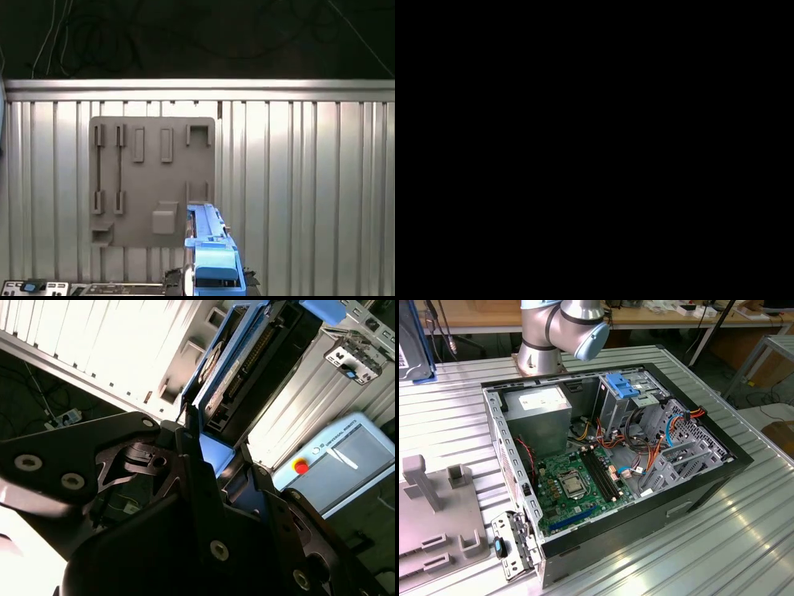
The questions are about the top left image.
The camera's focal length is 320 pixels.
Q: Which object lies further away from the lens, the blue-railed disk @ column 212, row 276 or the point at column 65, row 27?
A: As for the blue-railed disk @ column 212, row 276 and the point at column 65, row 27, the farther away is the point at column 65, row 27.
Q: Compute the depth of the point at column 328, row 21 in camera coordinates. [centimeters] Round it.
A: Seen from the camera, the point at column 328, row 21 lies at a depth of 140 centimeters.
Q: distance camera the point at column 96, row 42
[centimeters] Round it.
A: Looking through the camera, the point at column 96, row 42 is about 137 centimeters away.
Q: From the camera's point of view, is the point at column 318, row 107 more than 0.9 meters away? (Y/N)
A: N
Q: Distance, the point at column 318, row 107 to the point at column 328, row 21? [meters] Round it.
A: A string stretched from the point at column 318, row 107 to the point at column 328, row 21 would measure 1.04 meters.
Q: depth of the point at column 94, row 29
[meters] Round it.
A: The estimated depth of the point at column 94, row 29 from the camera is 1.38 meters.
